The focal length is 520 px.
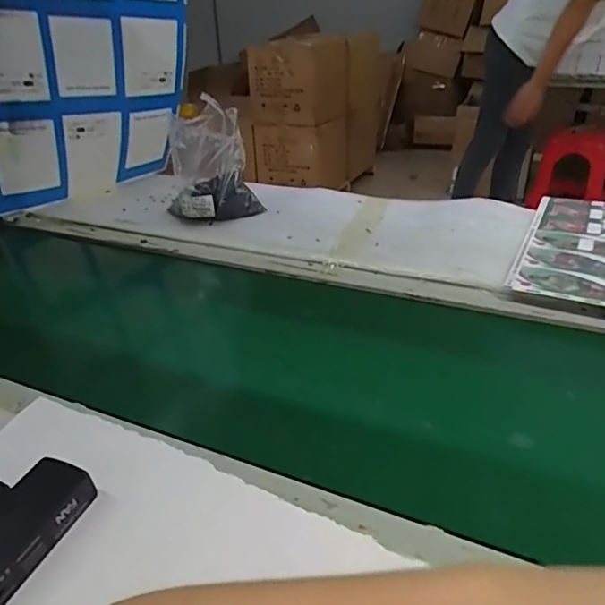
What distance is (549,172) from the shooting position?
247.8cm

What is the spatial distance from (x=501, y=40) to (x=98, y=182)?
1568mm

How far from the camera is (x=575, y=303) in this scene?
0.569 meters

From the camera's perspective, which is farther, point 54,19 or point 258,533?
point 54,19

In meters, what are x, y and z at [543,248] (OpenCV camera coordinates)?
(0.322, -0.072, 0.689)

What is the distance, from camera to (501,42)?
185.7cm

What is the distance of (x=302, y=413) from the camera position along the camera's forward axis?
2.521 feet

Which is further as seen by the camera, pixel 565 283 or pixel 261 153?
pixel 261 153

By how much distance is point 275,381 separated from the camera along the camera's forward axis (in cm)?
78.8

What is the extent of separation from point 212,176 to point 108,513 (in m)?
0.566

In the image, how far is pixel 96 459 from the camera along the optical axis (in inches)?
15.44

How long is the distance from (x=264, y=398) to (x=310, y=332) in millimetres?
135

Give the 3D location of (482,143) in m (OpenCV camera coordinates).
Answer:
(0.726, -0.640, 2.080)

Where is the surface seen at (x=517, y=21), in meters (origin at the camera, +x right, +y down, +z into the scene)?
(0.755, -0.984, 1.812)

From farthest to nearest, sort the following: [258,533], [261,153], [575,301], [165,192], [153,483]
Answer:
[261,153] → [165,192] → [575,301] → [153,483] → [258,533]

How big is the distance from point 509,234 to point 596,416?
1.106 ft

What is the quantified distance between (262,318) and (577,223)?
19.32 inches

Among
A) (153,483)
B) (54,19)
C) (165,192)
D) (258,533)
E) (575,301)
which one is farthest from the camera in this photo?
(165,192)

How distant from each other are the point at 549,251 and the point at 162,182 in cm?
63.9

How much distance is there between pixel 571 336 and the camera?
0.540 meters

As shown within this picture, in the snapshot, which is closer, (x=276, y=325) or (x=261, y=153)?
(x=276, y=325)

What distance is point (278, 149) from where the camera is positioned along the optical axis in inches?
98.87

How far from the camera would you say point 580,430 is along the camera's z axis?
18.01 inches
